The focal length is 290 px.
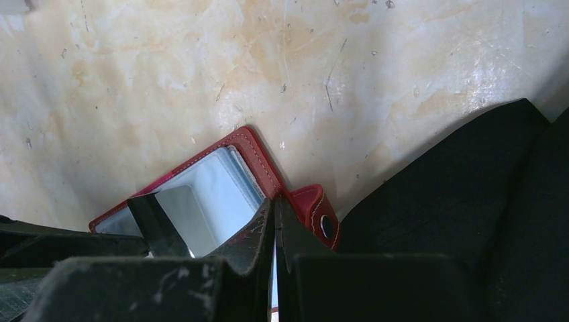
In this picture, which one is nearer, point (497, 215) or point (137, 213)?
point (497, 215)

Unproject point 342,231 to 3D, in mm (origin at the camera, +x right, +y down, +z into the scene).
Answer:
(28, 33, 139)

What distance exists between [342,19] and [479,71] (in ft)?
0.184

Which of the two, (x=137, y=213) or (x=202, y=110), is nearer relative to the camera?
(x=202, y=110)

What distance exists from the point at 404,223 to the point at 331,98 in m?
0.063

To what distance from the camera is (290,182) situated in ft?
0.487

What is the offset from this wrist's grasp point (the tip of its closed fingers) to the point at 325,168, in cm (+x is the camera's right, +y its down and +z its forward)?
(2.4, -1.8, -0.9)

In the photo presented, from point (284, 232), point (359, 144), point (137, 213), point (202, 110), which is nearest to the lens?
point (284, 232)

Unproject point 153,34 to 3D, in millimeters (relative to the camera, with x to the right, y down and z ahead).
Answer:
(-69, -67, 150)

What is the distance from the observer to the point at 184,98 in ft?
0.510

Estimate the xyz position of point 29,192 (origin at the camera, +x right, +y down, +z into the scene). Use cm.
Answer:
(-20.8, 2.4, 23.3)

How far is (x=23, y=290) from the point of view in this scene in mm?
136

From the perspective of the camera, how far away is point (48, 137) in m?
0.204

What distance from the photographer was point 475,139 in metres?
0.107

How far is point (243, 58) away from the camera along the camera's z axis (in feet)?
0.451

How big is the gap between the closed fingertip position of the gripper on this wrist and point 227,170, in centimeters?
3.0

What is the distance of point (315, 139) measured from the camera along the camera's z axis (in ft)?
0.451

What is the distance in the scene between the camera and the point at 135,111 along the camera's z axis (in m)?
0.170

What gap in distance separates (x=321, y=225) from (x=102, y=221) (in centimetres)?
16.1

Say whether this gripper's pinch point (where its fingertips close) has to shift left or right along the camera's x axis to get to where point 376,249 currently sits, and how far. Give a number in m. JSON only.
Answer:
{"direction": "right", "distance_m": 0.046}

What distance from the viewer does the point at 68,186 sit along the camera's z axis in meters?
0.213

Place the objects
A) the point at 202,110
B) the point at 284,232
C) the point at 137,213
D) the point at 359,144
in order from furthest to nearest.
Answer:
the point at 137,213, the point at 202,110, the point at 359,144, the point at 284,232

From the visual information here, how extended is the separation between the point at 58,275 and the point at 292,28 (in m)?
0.121

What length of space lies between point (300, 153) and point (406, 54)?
0.205 ft

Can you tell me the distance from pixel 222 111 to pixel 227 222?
2.35 inches

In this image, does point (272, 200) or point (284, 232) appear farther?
point (272, 200)

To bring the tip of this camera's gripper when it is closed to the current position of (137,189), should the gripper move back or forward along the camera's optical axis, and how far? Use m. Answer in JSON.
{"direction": "forward", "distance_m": 0.040}
